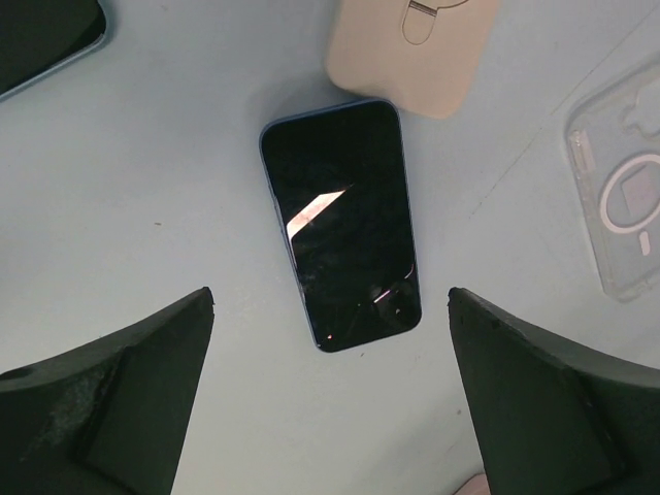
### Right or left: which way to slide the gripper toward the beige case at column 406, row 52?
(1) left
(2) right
2

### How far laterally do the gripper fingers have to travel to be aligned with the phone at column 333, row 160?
0.002 m right

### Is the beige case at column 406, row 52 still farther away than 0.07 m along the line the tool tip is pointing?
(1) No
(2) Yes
2

